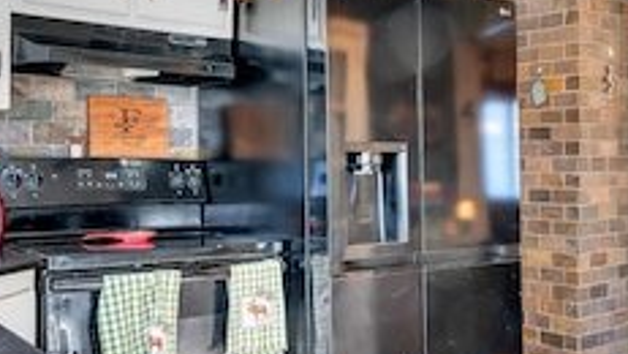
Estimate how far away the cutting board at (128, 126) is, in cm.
301.6
